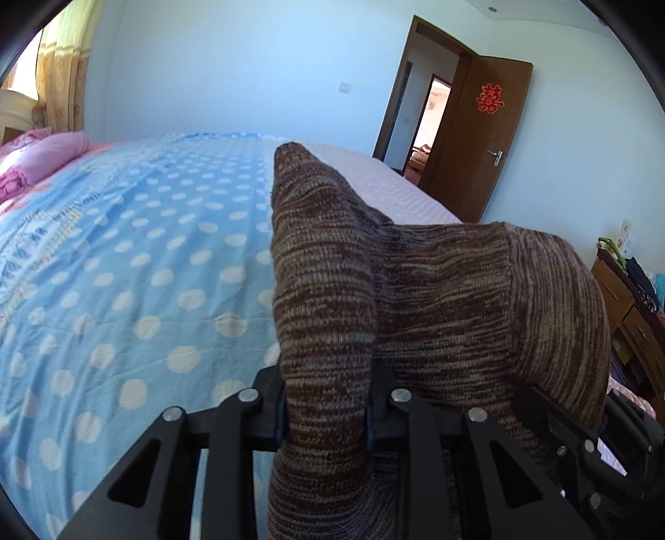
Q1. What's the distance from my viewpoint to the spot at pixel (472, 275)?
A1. about 11.5 centimeters

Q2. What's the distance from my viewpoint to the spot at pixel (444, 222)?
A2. about 63.4 centimeters

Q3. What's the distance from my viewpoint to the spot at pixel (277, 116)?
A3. about 169.8 centimeters

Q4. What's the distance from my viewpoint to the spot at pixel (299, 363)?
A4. about 8.5 centimeters

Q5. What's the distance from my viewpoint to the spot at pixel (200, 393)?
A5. about 17.0 centimeters

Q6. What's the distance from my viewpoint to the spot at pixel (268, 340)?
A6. about 22.5 centimeters

